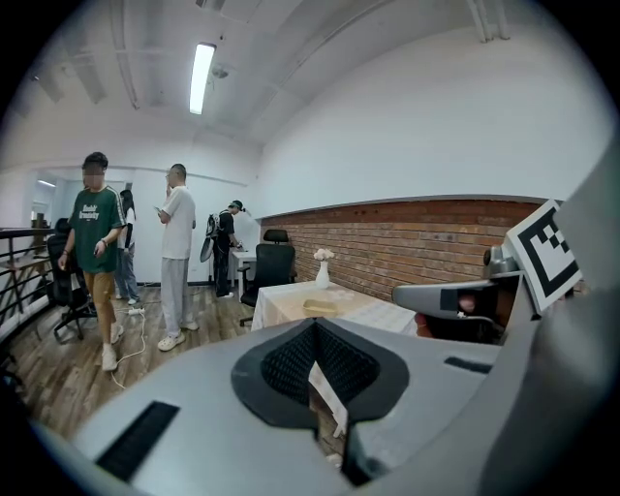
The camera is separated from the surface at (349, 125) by 1.121 m.
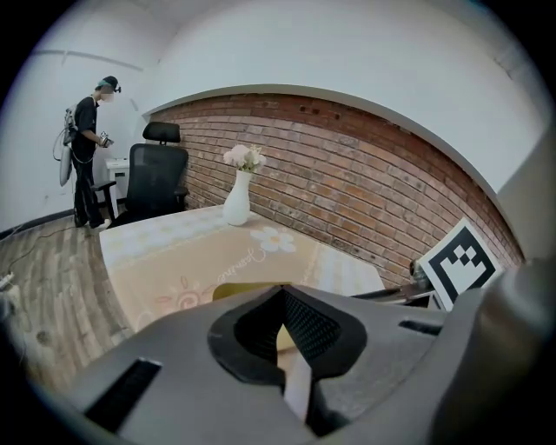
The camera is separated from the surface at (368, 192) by 0.591 m.
